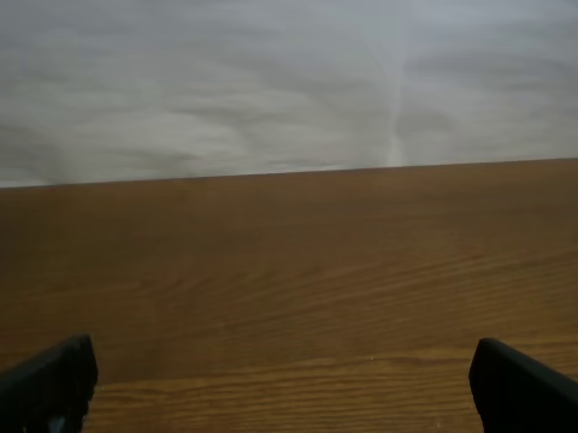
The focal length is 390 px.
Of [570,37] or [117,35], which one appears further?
[570,37]

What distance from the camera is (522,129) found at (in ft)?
2.216

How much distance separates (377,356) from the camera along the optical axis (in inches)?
12.55

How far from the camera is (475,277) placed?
0.410m

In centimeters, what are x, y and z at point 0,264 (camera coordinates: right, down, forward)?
(-32.3, 5.3, 42.5)

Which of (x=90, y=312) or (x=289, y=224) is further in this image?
(x=289, y=224)

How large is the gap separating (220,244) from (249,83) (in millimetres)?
260

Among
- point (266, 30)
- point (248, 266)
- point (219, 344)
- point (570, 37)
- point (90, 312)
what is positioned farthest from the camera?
point (570, 37)

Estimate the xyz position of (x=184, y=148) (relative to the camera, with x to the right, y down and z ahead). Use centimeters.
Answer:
(-16.5, -10.7, 61.3)

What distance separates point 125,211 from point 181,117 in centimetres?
16.5

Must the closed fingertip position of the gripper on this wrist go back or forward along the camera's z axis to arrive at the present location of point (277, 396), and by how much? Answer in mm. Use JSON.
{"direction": "forward", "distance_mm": 190}

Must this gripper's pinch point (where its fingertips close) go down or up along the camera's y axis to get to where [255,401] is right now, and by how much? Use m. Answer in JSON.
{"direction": "down", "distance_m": 0.098}

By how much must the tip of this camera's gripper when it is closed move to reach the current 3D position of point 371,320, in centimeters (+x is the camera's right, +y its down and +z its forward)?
(7.7, 5.8, 25.9)

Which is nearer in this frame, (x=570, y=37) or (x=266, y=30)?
(x=266, y=30)

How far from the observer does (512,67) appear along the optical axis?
2.033ft

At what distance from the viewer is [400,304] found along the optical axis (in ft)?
1.225

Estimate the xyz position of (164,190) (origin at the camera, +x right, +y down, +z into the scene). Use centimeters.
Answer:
(-19.2, -4.0, 59.6)

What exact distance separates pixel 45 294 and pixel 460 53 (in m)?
0.639

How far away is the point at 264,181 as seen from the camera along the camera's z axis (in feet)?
2.047

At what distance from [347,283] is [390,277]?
0.155ft

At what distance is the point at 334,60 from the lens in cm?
57.7

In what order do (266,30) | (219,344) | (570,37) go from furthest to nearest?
(570,37), (266,30), (219,344)

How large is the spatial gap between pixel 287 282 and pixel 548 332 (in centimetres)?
23.7

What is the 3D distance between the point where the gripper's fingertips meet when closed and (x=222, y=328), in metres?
0.262

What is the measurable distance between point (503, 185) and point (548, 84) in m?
0.192

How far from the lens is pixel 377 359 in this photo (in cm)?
31.6

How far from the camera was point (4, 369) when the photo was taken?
302 mm
